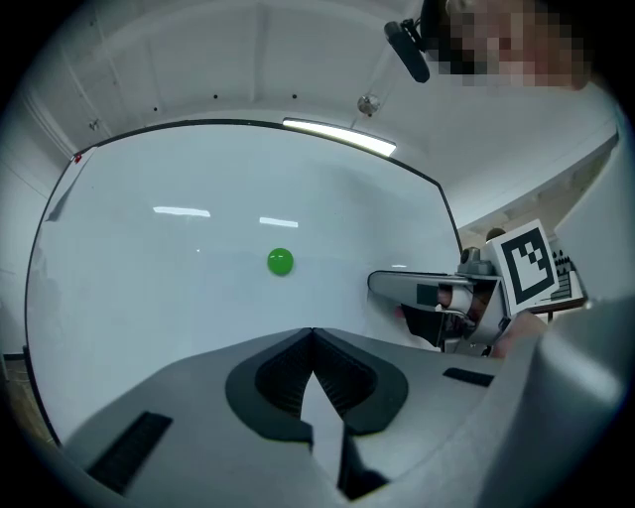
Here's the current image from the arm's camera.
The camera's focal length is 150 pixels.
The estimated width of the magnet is 0.029 metres.
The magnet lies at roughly 0.167 metres from the camera.
